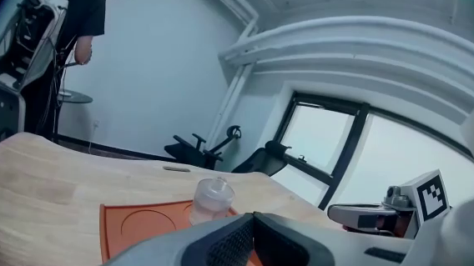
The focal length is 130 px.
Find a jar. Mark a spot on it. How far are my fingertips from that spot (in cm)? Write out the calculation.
Where the fingertips would meet: pixel (257, 208), depth ≈ 11.0 cm
Jar: pixel (213, 198), depth ≈ 18.2 cm
Ahead = object depth − fingertip depth = 18.2 − 11.0 = 7.2 cm
Right of the fingertips ≈ -6.2 cm
Down from the fingertips ≈ 2.0 cm
Total distance = √(ahead² + right² + down²) = √(7.2² + (-6.2)² + 2.0²) = 9.7 cm
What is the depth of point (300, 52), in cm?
107.5
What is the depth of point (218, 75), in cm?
191.1
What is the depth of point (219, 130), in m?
1.839
